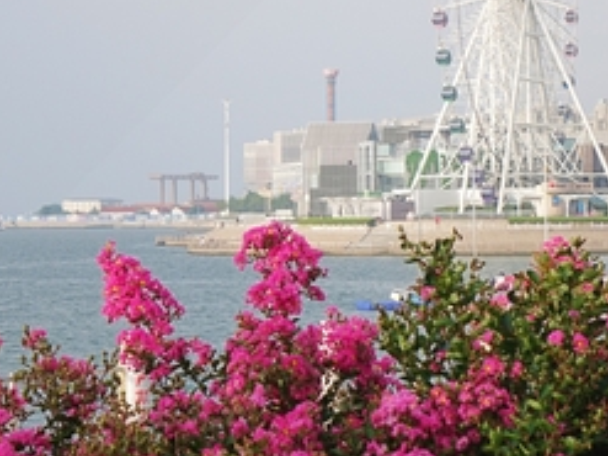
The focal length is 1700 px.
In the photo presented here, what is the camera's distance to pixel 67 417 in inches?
282

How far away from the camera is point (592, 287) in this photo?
7047 mm

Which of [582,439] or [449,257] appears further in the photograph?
[449,257]

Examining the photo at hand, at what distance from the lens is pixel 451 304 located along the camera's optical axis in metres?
7.21

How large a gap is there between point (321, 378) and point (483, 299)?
0.81 metres

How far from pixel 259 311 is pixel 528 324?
1.10 meters

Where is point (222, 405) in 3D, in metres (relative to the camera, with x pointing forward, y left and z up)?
(6.89, 0.32, -0.71)

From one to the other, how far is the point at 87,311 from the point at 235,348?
193 ft

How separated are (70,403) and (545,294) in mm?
2011

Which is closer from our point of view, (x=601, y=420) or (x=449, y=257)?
(x=601, y=420)

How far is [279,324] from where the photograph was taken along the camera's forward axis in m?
6.82

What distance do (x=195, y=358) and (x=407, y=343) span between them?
0.92m

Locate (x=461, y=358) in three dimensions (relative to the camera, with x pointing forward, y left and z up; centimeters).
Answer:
(693, -64, -53)

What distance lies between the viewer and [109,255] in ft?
23.1

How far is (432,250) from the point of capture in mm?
7363

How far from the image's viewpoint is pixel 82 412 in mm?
7149

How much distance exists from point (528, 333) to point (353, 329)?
0.70 metres

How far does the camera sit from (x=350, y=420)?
6.62 meters

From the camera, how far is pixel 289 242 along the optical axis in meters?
7.08

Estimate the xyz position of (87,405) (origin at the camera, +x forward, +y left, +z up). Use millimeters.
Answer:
(7162, 890, -730)
